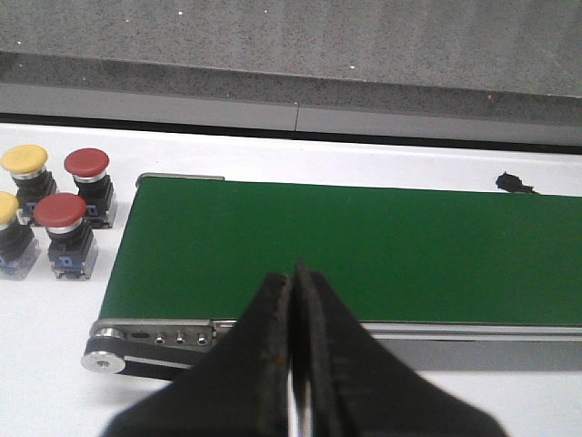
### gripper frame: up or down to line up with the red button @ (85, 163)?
down

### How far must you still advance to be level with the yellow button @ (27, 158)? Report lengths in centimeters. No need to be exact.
30 centimeters

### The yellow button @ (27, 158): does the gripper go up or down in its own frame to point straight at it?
down

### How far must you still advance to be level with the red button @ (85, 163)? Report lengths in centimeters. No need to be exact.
30 centimeters

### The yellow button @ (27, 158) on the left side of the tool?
yes

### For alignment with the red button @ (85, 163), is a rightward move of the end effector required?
no

